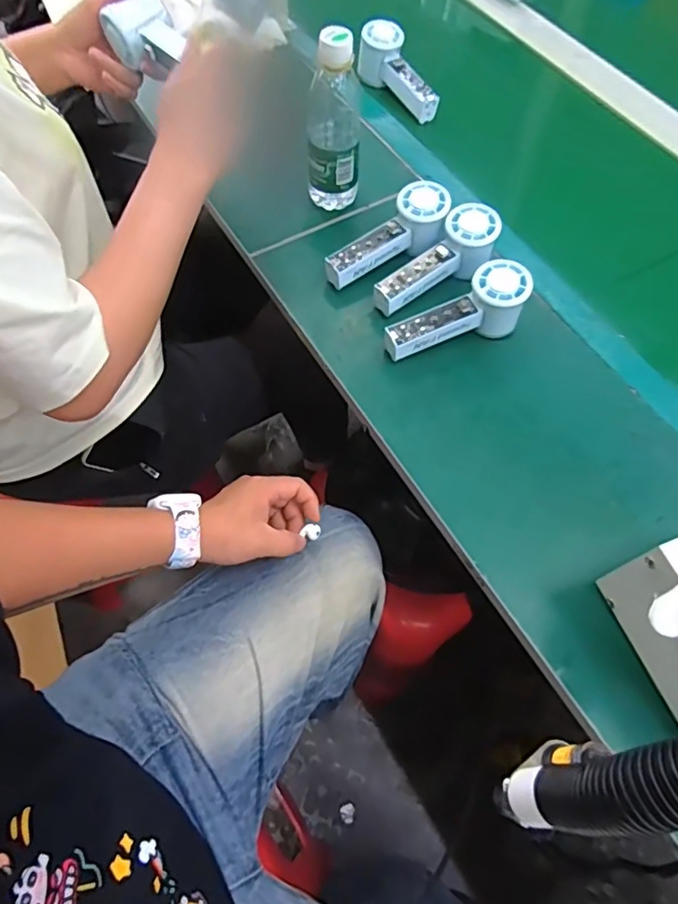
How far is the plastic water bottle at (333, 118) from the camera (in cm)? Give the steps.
Edge pixels: (333, 25), (333, 212)
Physical size ≈ 20.6 cm
Size in the image = 212 - 25 = 187 px
Focal length ≈ 540 px
Depth = focal length * physical size / size in the image = 540 * 20.6 / 187 = 59.5 cm
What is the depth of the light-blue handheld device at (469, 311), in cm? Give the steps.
Edge pixels: (394, 362), (530, 273)
Physical size ≈ 16.7 cm
Size in the image = sqrt((530 - 394)^2 + (362 - 273)^2) = 163 px
Depth = focal length * physical size / size in the image = 540 * 16.7 / 163 = 55.3 cm
